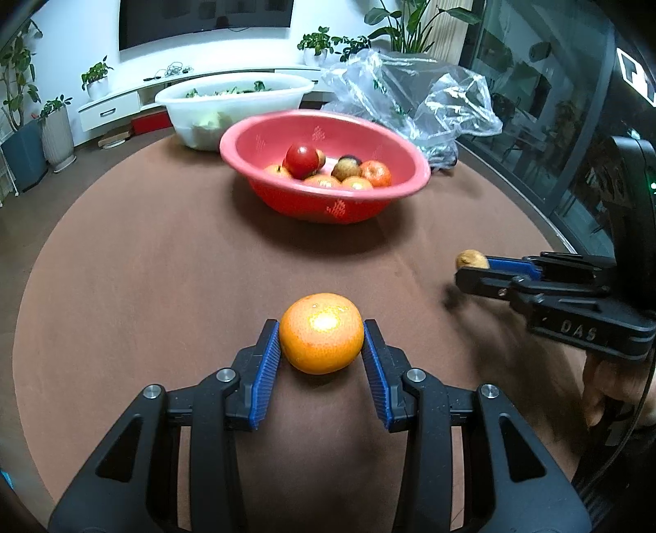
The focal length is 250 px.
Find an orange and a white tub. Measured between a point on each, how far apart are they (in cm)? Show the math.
Orange: at (322, 330), depth ≈ 10.1 cm
White tub: at (201, 119), depth ≈ 23.9 cm
Gap across the image ≈ 24.1 cm
Depth gap = 23.9 − 10.1 = 13.8 cm
Distance = √(gap across the image² + depth gap²) = √(24.1² + 13.8²) = 27.8 cm
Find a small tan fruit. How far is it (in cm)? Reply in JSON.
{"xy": [470, 258], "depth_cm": 15.6}
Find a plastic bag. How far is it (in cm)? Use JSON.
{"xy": [429, 101], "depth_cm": 26.8}
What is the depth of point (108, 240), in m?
0.176
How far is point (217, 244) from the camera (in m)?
0.190
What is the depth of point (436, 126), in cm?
26.1
